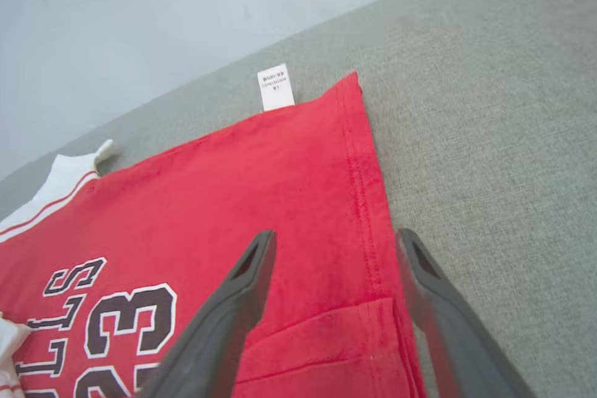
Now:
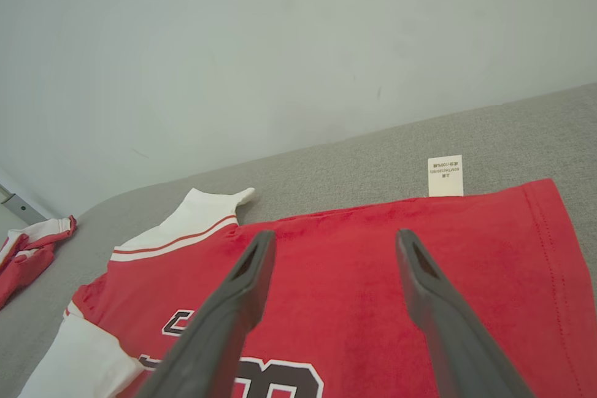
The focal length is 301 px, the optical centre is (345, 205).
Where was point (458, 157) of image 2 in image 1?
[283, 67]
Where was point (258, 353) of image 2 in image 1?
[122, 287]
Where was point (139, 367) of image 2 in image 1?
[25, 329]
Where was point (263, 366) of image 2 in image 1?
[129, 297]
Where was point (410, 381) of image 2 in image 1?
hidden
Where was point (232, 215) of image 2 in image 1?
[92, 171]
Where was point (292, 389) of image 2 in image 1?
[153, 307]
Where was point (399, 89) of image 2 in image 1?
[267, 6]
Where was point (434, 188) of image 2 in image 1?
[268, 102]
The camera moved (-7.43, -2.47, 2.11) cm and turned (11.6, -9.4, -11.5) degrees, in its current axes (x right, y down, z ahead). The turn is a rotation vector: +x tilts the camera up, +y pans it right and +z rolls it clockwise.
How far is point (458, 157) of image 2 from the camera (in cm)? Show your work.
In image 1: (283, 67)
Lens distortion: small
Corrected for the turn = (283, 67) rotated by (-11.6, 9.4, 11.5) degrees = (356, 132)
Disparity in x = 356 - 458 = -102 px
Pixels from centre = 356 - 345 = 11 px
Depth = (focal length * move right - pixels from centre * move ahead) / disparity = (301 * (-7.43) - 11 * 2.11) / (-102) = (-2236.43 - 23.21) / (-102) = -2259.64 / (-102) = 22.2 cm
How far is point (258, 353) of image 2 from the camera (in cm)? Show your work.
In image 1: (122, 287)
Lens distortion: too large to triangulate
Depth ~ 19.0 cm
